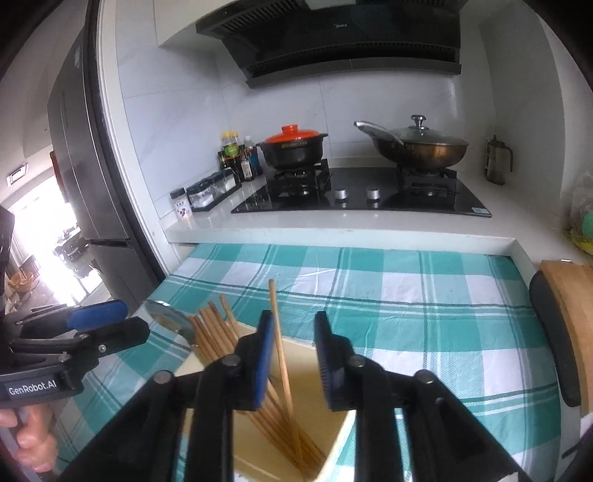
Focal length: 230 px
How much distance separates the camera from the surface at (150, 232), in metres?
0.658 metres.
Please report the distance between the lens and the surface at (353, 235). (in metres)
0.483 metres.
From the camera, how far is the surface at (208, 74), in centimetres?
76.6 centimetres.
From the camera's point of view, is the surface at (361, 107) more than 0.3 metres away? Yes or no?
Yes.
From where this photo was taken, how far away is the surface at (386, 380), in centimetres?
6.6 centimetres.
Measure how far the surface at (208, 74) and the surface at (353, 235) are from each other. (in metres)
1.015 metres.
